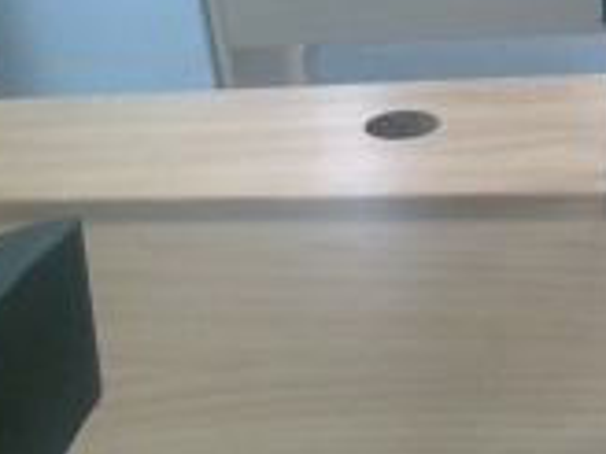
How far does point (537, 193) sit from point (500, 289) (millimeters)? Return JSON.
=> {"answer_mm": 93}
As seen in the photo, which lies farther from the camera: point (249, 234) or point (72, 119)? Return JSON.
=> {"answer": "point (72, 119)"}
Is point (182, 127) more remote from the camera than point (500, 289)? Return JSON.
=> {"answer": true}
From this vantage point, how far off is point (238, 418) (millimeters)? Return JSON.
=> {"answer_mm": 280}
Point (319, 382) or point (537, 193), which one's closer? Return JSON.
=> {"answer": "point (319, 382)"}
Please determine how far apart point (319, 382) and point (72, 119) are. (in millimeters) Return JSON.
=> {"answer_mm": 369}
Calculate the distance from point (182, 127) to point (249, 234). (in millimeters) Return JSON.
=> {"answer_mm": 174}
